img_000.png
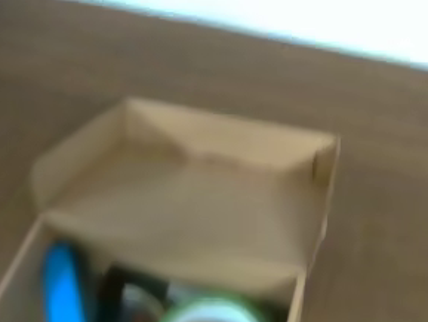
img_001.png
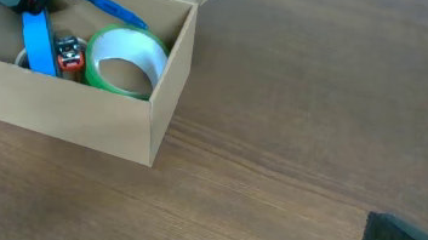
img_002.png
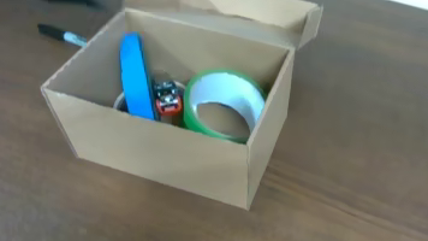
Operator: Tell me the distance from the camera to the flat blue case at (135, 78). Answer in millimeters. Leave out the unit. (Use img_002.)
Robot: 398
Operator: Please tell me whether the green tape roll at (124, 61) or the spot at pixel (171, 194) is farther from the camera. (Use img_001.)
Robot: green tape roll at (124, 61)
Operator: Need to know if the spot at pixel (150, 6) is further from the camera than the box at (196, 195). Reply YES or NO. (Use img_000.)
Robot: YES.
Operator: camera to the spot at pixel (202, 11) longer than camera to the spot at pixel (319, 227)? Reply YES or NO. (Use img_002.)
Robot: YES.
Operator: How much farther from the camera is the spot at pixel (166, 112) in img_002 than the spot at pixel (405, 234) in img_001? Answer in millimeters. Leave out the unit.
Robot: 299
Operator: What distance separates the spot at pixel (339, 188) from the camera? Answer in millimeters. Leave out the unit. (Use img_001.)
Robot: 401
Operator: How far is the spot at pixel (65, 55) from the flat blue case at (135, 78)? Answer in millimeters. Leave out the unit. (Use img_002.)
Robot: 201
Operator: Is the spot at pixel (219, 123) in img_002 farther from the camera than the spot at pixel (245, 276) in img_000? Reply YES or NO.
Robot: YES.
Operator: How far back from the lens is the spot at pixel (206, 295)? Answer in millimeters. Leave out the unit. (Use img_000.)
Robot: 335
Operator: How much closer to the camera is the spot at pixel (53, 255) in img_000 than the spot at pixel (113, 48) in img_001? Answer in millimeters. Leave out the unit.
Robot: 56
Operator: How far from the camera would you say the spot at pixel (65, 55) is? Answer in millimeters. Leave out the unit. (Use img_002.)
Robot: 555
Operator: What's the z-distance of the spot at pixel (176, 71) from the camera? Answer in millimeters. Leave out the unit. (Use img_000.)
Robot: 558
